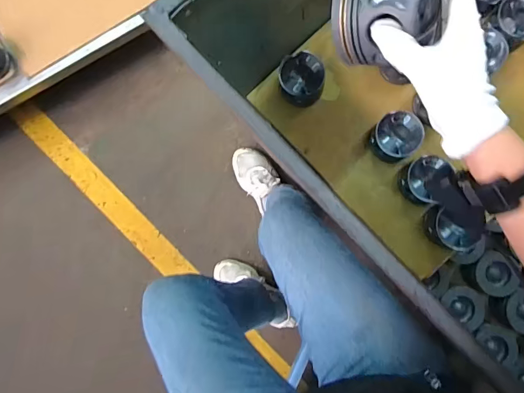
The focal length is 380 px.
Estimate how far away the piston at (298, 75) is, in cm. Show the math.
Endpoints: (301, 51), (301, 107)
True size ≈ 11.4 cm
Size in the image = 107 − 51 = 56 px
Distance = focal length × true size / size in the image = 380 × 11.4 / 56 = 77.4 cm
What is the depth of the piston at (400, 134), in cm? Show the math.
Endpoints: (368, 136), (424, 136)
True size ≈ 10.8 cm
Size in the image = 424 − 368 = 56 px
Distance = focal length × true size / size in the image = 380 × 10.8 / 56 = 73.3 cm
